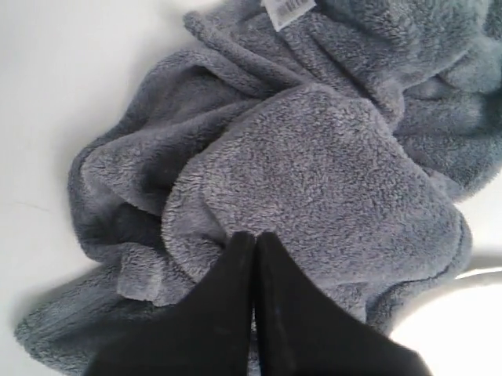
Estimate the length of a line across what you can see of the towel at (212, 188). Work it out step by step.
Actual size ≈ 28.9 cm
Endpoints: (67, 188), (480, 188)
Size in the image = 480 - 67 = 413 px
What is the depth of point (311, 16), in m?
0.26
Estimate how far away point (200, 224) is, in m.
0.23
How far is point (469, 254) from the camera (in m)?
0.24
